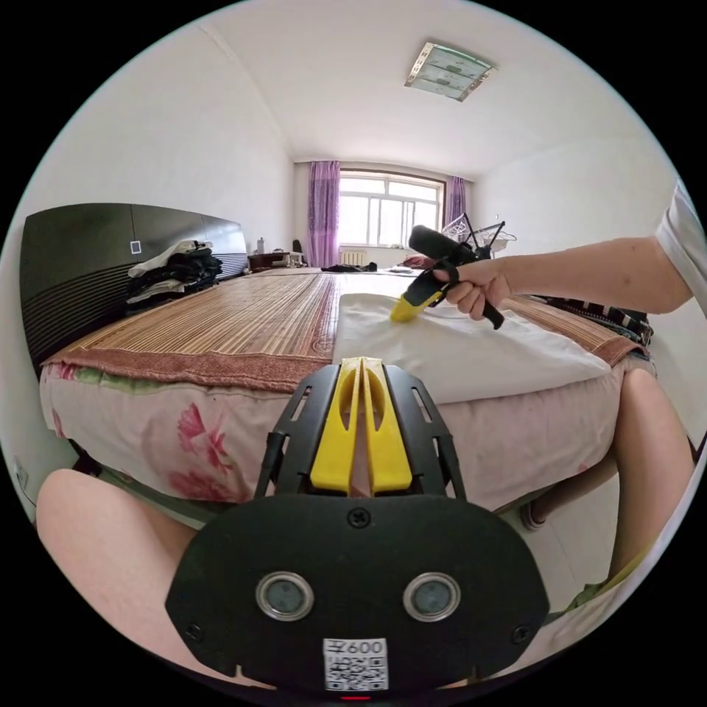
Give the depth of the spot at (299,444) relative to the camera. Roughly is fine. Spell it out.
Three inches
Work out how far the spot at (364,217) is from the camera's viewpoint. Roughly is fine. Spell it out.
One hundred fifty-seven inches
From this vantage point, how far off is the spot at (339,445)? Roughly is fine. Spell it out.
Three inches
Distance, the spot at (339,445) to the spot at (223,322)? Roughly is fine. Spell it out.
Nineteen inches
camera to the spot at (262,348) distance pls
Roughly is fine. Spell it out.
Twelve inches
